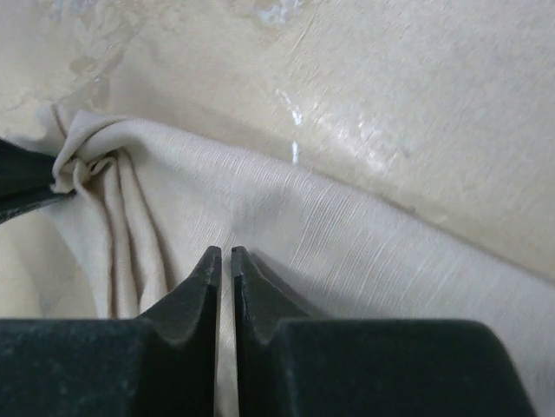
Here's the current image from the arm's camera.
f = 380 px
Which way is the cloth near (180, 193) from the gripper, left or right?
For the cloth near (180, 193), it's left.
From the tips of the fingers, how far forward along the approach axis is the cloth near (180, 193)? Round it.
Something like 3 centimeters.
